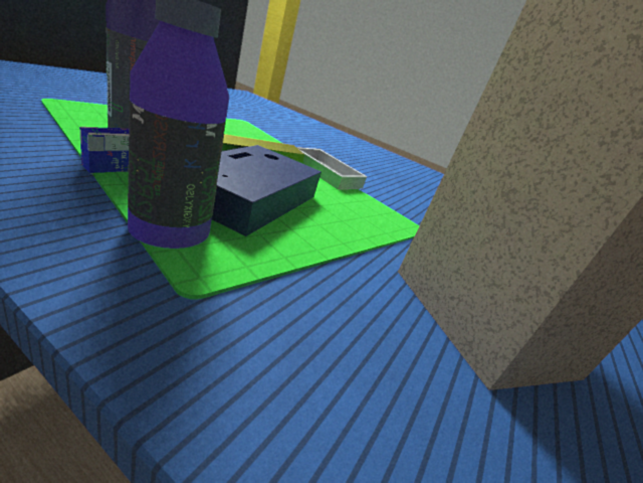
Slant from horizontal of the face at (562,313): 90°
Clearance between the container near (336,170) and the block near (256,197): 5 cm
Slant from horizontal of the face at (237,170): 0°
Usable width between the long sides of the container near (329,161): 4 cm
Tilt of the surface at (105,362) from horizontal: 0°
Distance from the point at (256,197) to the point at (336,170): 23 cm
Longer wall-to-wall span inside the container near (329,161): 9 cm
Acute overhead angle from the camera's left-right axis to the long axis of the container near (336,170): 49°
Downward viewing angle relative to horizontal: 27°
